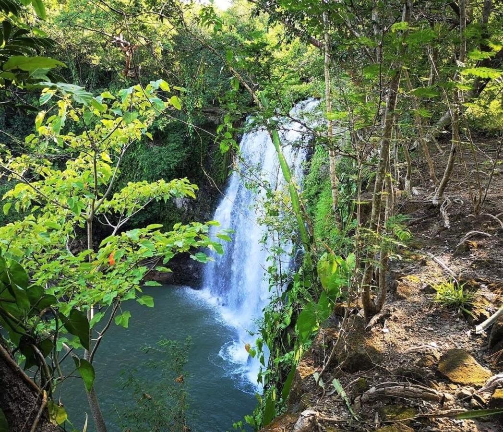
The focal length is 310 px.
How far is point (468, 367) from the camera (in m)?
1.611
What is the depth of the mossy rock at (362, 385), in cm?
172.8
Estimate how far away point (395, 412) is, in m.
1.461
